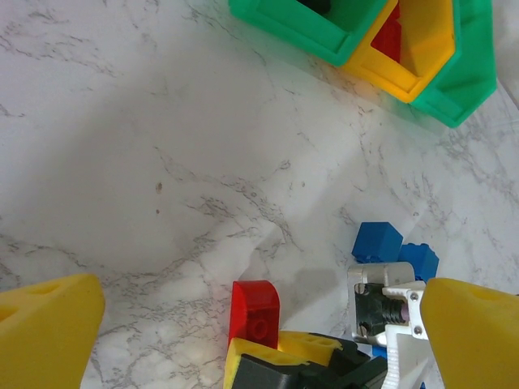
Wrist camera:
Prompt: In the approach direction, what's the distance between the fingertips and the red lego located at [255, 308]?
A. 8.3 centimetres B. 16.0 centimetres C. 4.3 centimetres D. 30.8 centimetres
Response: A

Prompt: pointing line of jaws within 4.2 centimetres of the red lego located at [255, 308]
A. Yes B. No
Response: B

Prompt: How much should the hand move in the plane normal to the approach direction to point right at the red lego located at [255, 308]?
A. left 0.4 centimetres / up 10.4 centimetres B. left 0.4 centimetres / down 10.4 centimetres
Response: B

